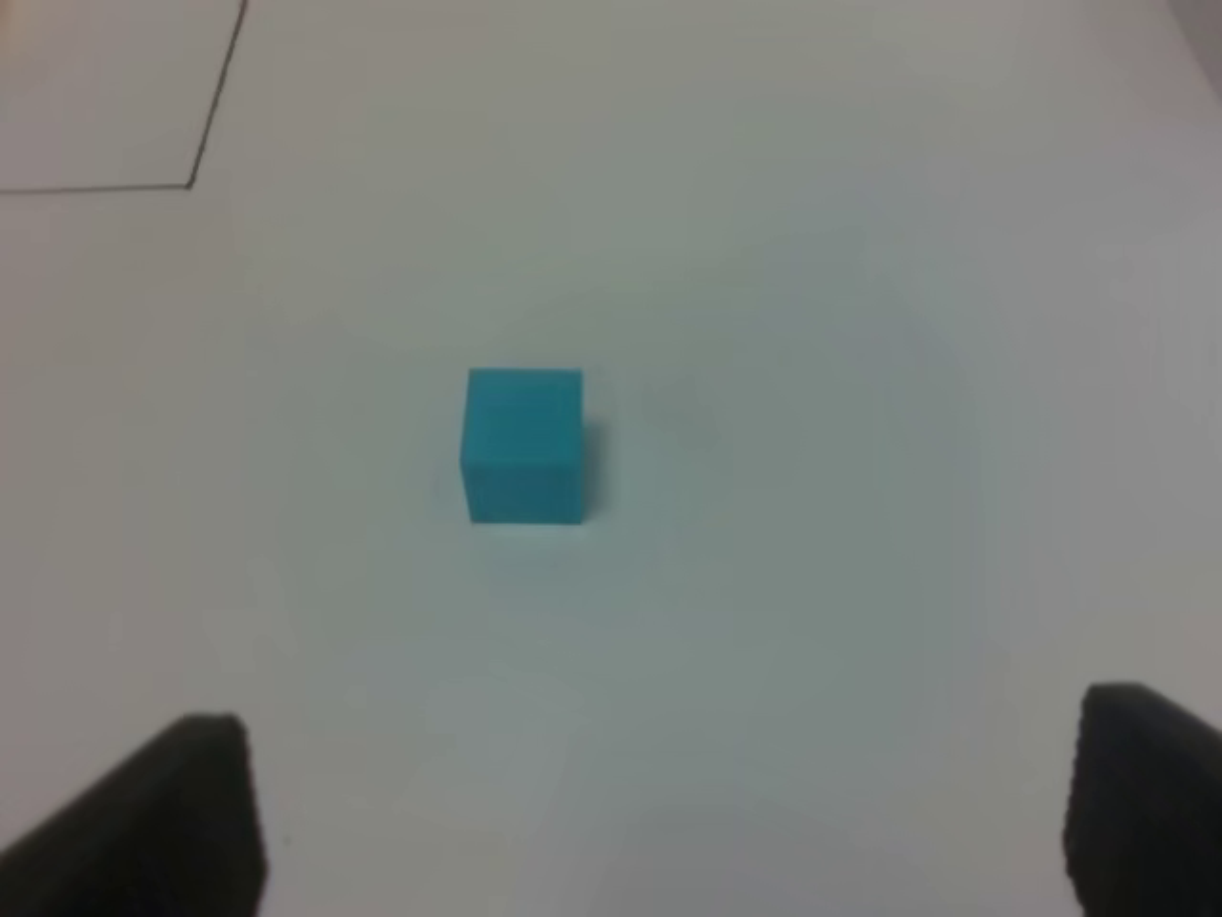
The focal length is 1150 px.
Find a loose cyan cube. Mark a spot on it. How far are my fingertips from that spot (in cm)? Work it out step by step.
Where the fingertips would meet: pixel (651, 761), depth ≈ 12.0 cm
Loose cyan cube: pixel (526, 446), depth ≈ 35.8 cm
Ahead = object depth − fingertip depth = 35.8 − 12.0 = 23.8 cm
Right of the fingertips ≈ -3.0 cm
Down from the fingertips ≈ -3.7 cm
Straight-line distance = √(ahead² + right² + down²) = √(23.8² + (-3.0)² + (-3.7)²) = 24.3 cm
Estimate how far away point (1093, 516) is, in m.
0.385
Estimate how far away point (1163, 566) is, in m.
0.372
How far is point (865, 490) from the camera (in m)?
0.395
